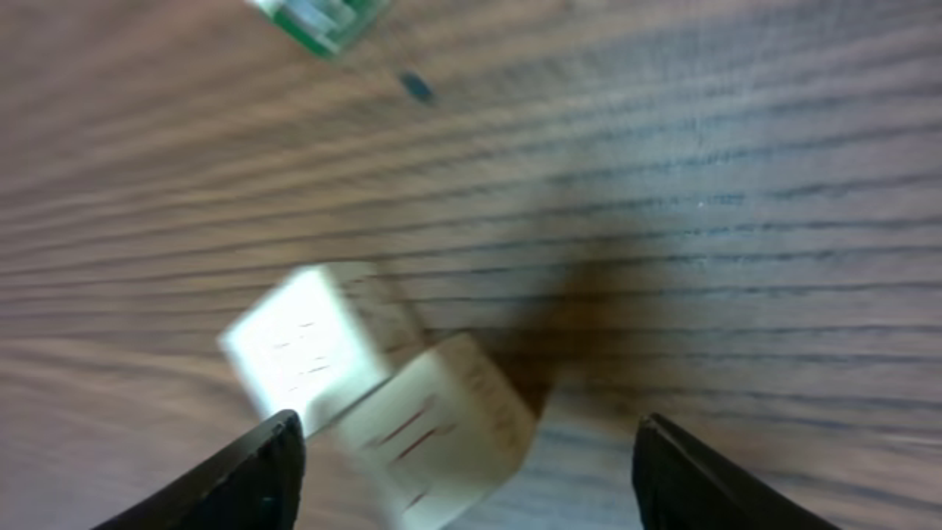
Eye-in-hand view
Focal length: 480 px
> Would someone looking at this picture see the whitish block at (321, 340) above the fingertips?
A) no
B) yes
B
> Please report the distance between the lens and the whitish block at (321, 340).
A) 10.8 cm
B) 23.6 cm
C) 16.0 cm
A
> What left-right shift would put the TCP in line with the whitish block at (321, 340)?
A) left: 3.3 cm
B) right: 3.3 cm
A
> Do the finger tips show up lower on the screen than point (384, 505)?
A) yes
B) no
B
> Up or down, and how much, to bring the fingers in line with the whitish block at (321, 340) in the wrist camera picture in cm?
Up: 1.0 cm.
